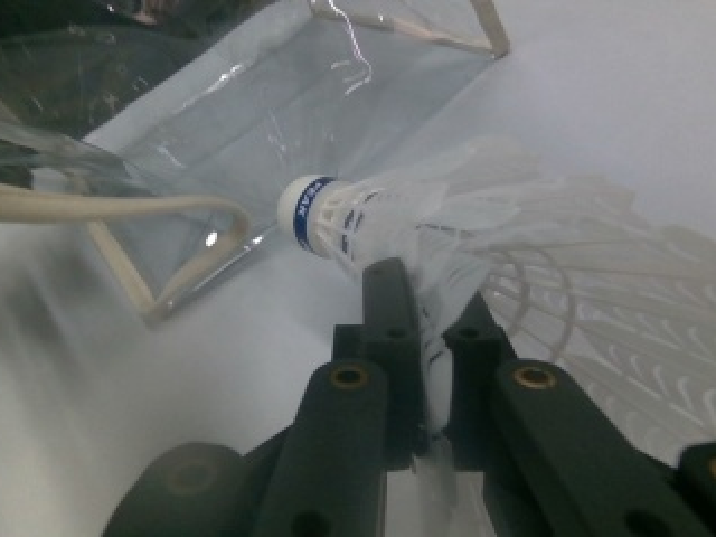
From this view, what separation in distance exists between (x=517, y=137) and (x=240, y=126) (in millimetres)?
194

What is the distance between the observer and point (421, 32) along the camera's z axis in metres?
0.322

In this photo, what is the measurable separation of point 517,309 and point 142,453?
0.154m

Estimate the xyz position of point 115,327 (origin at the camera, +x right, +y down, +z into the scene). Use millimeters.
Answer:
(-122, 30, 247)

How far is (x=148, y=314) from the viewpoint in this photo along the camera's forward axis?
0.761 ft

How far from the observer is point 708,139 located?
189 mm

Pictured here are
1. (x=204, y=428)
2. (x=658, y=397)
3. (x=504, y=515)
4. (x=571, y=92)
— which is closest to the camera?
(x=504, y=515)

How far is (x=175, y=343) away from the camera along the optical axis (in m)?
0.225

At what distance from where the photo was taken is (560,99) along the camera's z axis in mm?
236

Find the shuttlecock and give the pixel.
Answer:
(399, 220)

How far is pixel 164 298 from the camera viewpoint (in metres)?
0.232

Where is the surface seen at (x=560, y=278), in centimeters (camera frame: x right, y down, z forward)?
(6.3, 0.3, 15.0)

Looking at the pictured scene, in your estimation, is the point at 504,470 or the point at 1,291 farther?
the point at 1,291

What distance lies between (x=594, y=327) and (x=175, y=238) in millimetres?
217

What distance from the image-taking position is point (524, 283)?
0.503ft

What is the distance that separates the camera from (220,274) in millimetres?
243

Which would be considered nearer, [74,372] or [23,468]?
[23,468]

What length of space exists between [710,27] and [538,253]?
0.576 feet
